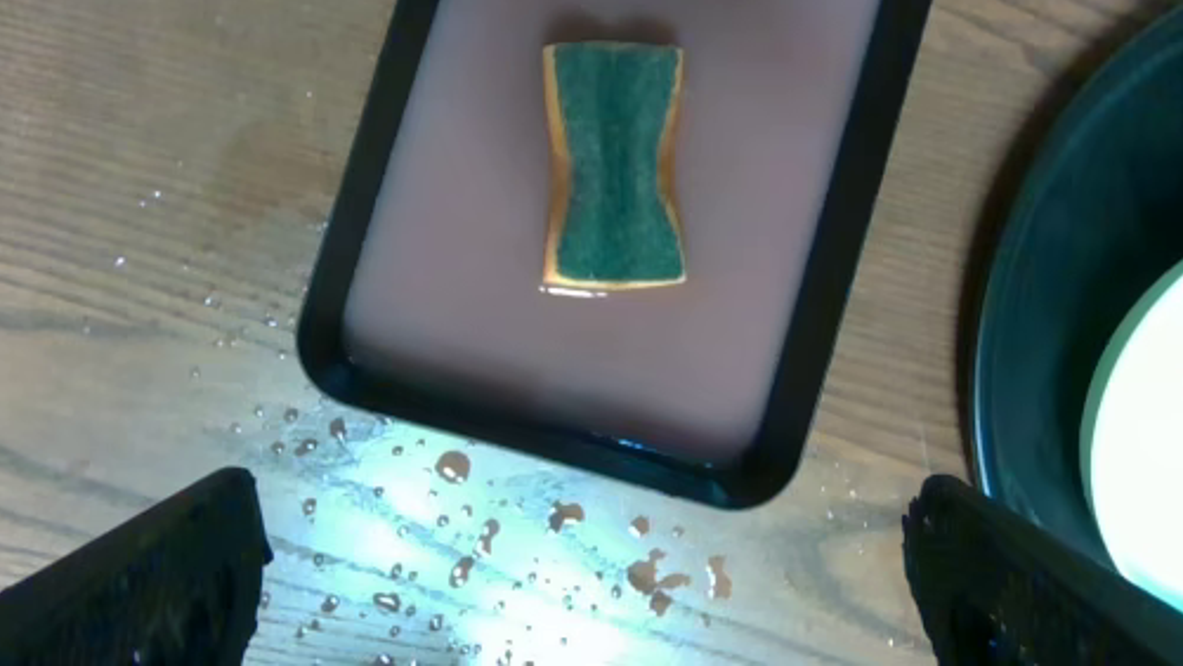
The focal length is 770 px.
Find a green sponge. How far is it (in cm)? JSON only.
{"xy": [615, 251], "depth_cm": 28.7}
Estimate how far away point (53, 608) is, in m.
0.061
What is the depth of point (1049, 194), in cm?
32.5
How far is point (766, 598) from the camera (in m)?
0.321
